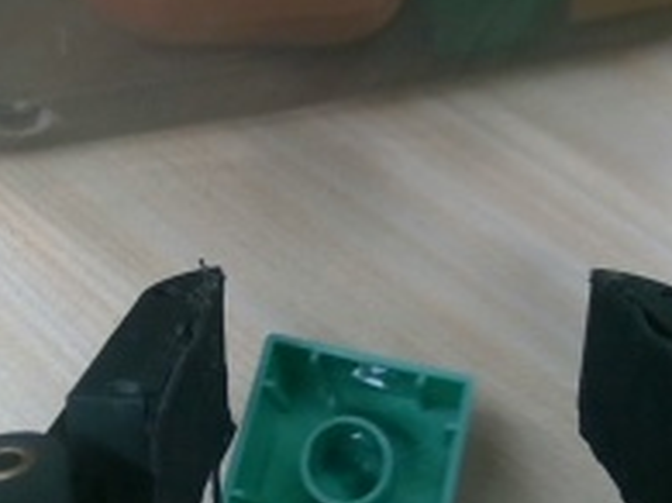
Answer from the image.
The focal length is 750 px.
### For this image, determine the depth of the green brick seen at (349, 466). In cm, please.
Approx. 12.0 centimetres

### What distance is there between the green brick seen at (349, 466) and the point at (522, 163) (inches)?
Approx. 2.7 inches

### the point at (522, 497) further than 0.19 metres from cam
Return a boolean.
False

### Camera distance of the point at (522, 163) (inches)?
Approx. 5.8 inches

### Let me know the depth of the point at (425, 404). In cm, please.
Approx. 12.3 centimetres

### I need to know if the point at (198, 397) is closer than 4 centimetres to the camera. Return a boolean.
False

